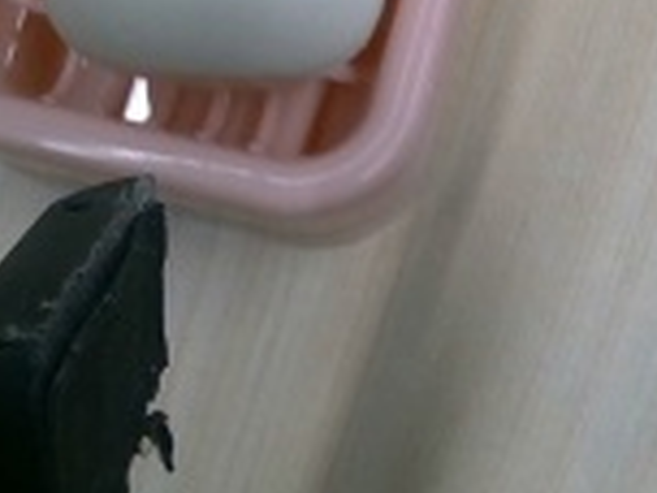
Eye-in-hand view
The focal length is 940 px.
Along the viewing direction, how far away is the point at 248,54 in inches? Number only. -> 5.1
distance camera the point at 373,127
[inches] Number only. -> 5.4
Depth check: which is nearer the camera, the point at 205,54 or the point at 149,464? -> point at 205,54
